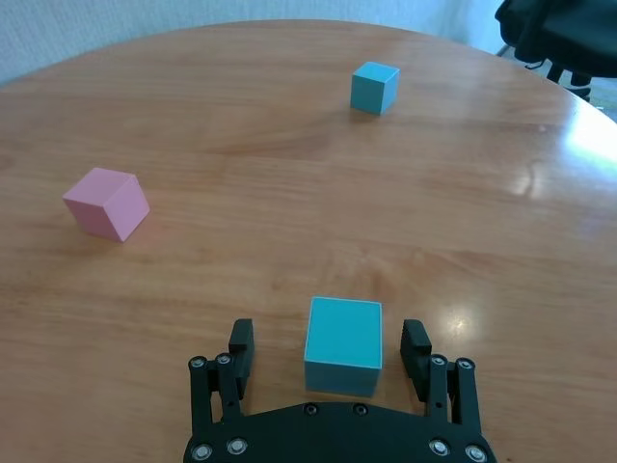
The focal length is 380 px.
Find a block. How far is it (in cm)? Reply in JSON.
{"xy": [344, 344], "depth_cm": 14.8}
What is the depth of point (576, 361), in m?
0.17
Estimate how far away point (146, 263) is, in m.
0.22
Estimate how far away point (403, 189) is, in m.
0.26
